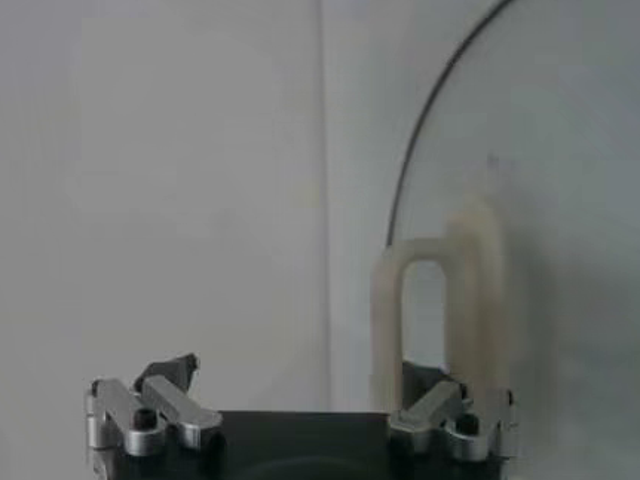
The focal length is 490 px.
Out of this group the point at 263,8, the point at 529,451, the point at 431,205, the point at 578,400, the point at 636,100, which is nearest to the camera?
the point at 636,100

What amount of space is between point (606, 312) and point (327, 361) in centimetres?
32.6

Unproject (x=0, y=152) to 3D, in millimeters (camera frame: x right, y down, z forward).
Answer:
(-289, -79, 415)

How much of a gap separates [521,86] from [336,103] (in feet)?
0.77

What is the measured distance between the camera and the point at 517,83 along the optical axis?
0.22 m

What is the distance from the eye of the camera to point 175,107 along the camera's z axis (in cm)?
45.4

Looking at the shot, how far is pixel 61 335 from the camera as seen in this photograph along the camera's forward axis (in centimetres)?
43.0

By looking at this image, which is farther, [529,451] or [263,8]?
[263,8]

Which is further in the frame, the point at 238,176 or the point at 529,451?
the point at 238,176

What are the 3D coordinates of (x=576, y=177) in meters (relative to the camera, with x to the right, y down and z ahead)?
(0.095, -0.023, 0.191)

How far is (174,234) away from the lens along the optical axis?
45.4 centimetres

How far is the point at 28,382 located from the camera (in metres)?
0.42

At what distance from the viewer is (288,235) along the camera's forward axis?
476 mm

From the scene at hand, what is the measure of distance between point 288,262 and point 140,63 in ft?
0.77

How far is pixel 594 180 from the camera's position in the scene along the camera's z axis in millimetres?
183

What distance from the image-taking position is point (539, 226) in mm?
209

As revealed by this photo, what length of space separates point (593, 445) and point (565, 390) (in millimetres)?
21
